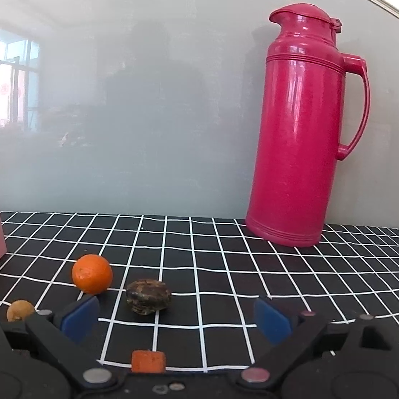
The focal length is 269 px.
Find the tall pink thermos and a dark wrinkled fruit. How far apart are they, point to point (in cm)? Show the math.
Tall pink thermos: pixel (299, 134), depth ≈ 32.9 cm
Dark wrinkled fruit: pixel (148, 296), depth ≈ 22.2 cm
Gap in the image plane ≈ 27.4 cm
Depth gap = 32.9 - 22.2 = 10.7 cm
Straight-line distance = √(gap in the image plane² + depth gap²) = √(27.4² + 10.7²) = 29.4 cm
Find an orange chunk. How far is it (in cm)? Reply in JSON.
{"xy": [148, 361], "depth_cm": 15.6}
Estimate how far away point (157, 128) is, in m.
0.428
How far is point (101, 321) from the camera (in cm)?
22.2
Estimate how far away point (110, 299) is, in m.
0.252
